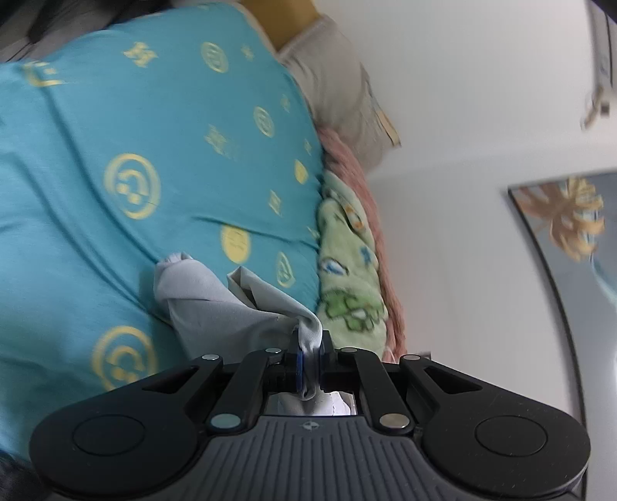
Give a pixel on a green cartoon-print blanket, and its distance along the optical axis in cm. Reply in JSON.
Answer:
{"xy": [347, 265], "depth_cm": 77.6}

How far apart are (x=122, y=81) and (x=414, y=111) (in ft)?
4.047

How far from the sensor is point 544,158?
1064mm

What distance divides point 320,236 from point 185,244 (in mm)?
509

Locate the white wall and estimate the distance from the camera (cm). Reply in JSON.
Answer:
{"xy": [462, 116], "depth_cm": 109.7}

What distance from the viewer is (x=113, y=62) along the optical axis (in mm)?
216

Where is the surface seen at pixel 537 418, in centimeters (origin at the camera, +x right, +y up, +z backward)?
(5.7, -3.8, -4.8)

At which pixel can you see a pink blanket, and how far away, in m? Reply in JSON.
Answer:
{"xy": [348, 164], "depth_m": 0.941}

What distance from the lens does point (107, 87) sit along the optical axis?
21.3 centimetres

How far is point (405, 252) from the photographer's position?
1.146m

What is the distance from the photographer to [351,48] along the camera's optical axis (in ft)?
2.671

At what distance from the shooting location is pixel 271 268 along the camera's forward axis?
540 millimetres

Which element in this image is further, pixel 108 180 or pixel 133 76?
pixel 133 76

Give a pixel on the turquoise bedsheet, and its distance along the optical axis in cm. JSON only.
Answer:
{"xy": [115, 154], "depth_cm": 22.5}

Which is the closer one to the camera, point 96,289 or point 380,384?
point 380,384

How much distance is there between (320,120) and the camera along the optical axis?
3.136ft

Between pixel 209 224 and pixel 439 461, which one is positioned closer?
pixel 439 461

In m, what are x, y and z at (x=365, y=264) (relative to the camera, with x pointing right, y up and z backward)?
(0.154, 0.009, -0.827)

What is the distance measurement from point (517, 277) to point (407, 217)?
564 millimetres

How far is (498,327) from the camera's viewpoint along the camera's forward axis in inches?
32.07

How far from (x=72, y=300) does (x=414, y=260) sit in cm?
111.4
